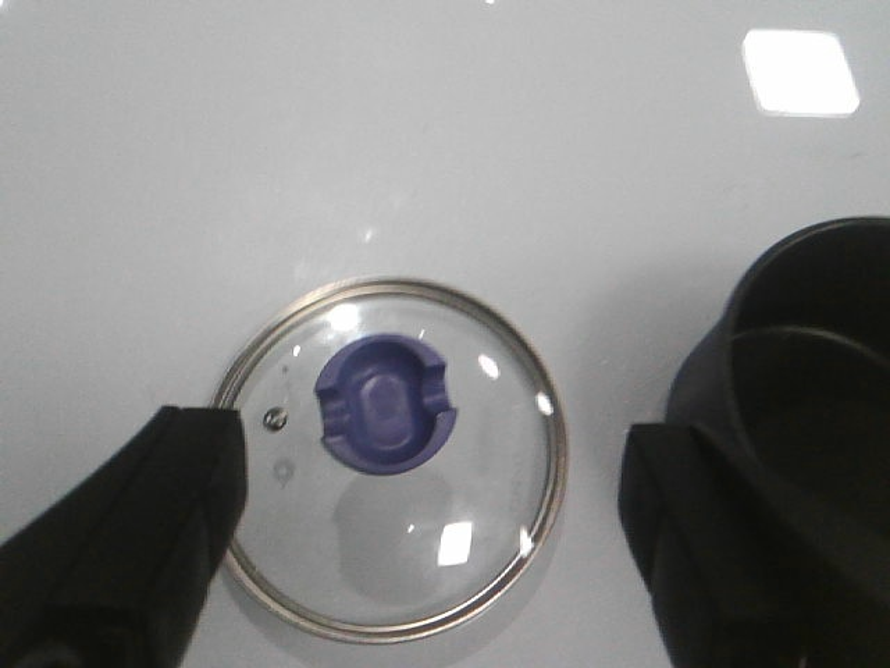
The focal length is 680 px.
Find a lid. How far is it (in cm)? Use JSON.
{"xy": [397, 529], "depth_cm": 31.0}
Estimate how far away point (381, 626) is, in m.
0.288
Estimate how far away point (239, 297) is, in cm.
36.1
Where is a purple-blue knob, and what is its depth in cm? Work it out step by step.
Position in the image: (381, 411)
Edge pixels: (375, 335), (395, 474)
Size in the image = sqrt((395 - 375)^2 + (474 - 335)^2) = 140 px
True size ≈ 5.8 cm
Depth = focal length * true size / size in the image = 680 * 5.8 / 140 = 28.2 cm
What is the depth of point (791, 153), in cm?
44.0
